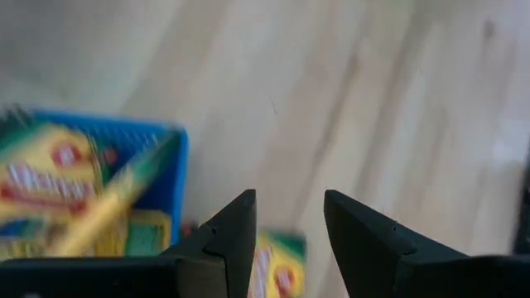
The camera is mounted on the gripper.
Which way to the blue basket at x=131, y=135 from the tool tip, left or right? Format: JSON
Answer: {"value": "left"}
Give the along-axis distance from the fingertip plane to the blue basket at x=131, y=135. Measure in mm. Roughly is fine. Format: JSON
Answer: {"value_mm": 91}
